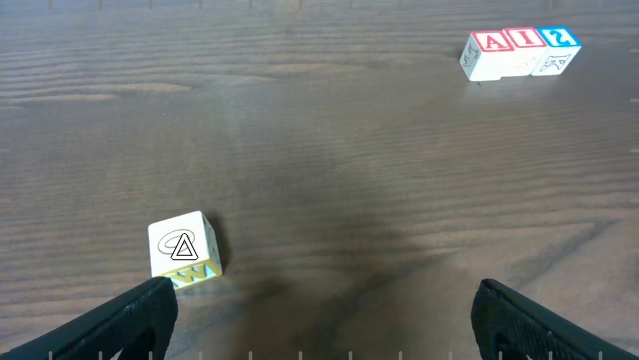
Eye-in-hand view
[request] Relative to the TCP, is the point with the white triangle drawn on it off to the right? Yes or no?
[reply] No.
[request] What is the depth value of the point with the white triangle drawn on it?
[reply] 17.0 cm.
